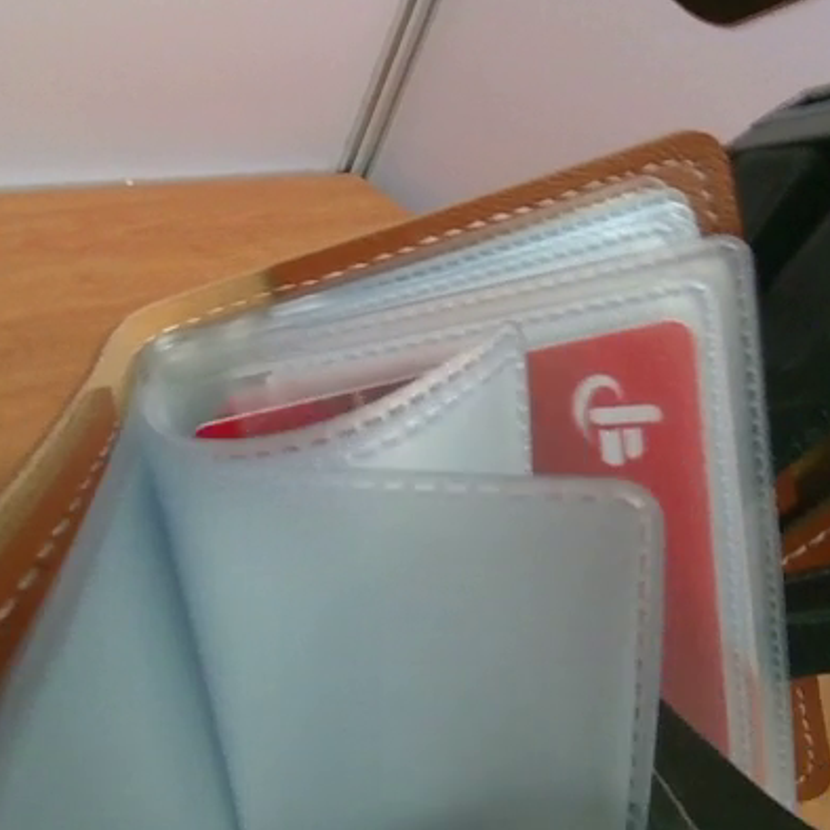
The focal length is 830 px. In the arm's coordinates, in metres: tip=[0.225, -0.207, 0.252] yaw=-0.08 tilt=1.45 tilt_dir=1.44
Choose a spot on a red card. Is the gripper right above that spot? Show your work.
Red card: at (614, 397)
Where the gripper would land: (380, 682)
Error right in the image ≈ 0.011 m
Error up in the image ≈ 0.011 m
Image right, in the arm's axes = (cos(yaw), sin(yaw)) = (cos(-0.08), sin(-0.08)) = (0.997, -0.080)
Image up, in the arm's axes = (-sin(yaw), cos(yaw)) = (0.080, 0.997)
Move = error right × image right + error up × image up = 0.011 × (0.997, -0.080) + 0.011 × (0.080, 0.997) = (0.012, 0.010) m
Goal = tip + move = (0.225, -0.207) + (0.012, 0.010) = (0.237, -0.197) m
Distance to move = √(0.012² + 0.010²) = 0.016 m
Lined up (within 0.02 m)? 0.016 < 0.02, so yes
